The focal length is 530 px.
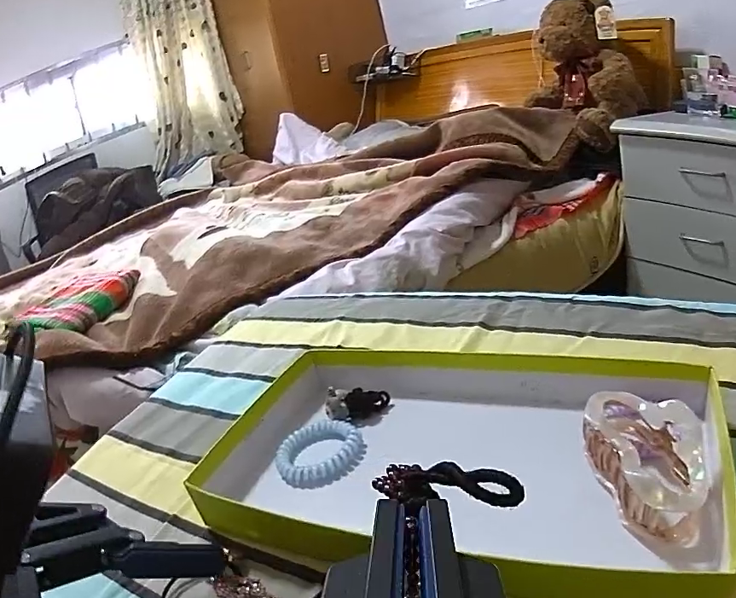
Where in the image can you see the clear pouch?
[653,473]

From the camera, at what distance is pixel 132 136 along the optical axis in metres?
2.558

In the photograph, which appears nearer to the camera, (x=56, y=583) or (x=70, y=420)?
(x=56, y=583)

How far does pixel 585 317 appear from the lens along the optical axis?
401 mm

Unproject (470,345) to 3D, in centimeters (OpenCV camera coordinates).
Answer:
(7.9, 3.5, 39.9)

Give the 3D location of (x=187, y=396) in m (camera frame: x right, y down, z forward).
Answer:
(-0.158, 0.080, 0.431)

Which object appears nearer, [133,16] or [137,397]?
[137,397]

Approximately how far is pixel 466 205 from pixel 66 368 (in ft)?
2.332

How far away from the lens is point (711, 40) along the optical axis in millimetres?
1060

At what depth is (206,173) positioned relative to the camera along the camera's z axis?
255.6cm

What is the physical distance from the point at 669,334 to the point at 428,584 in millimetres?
344

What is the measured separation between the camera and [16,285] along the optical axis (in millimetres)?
1648

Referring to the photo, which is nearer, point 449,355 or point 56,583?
point 56,583

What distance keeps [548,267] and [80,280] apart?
3.193ft

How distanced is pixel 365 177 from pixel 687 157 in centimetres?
76.7

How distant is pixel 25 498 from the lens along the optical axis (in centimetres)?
10.3

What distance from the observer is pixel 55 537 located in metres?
0.192

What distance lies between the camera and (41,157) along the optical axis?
2377 millimetres
